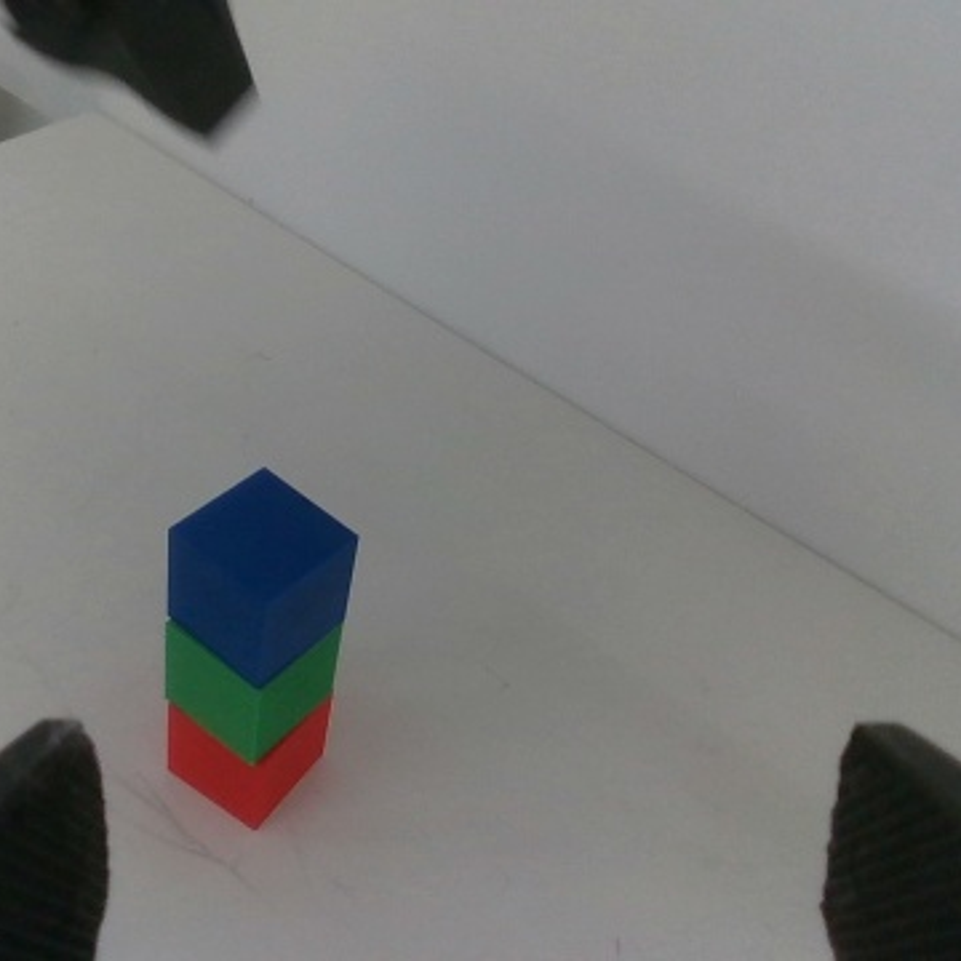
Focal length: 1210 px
Prompt: Is the green cube seen at x=241, y=711 left or right of the robot hand?
(A) left (B) right
Response: A

Prompt: How far is it from the fingertips to the blue cube seen at x=260, y=551?
(A) 19.1 cm (B) 31.8 cm
Response: B

